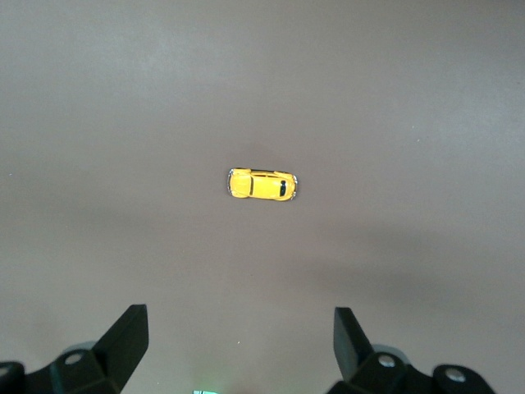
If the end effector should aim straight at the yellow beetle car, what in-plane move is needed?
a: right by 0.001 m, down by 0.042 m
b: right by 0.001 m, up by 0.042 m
b
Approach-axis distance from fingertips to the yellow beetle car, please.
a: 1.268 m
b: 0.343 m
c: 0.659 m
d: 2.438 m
b
